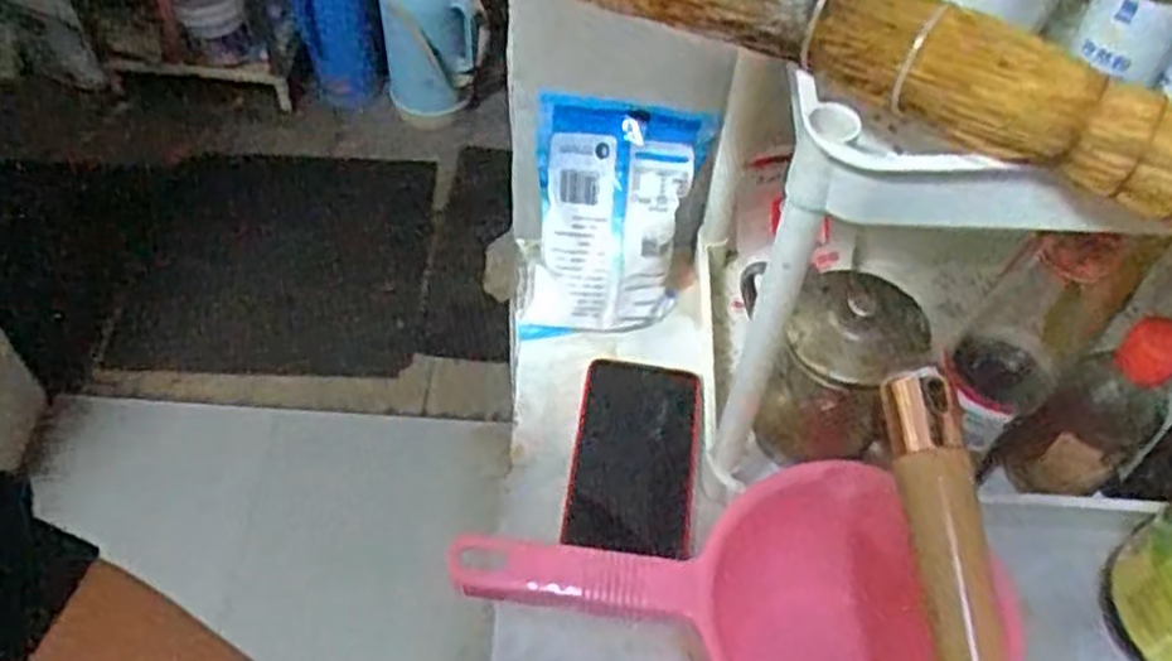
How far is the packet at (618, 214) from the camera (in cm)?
65.6
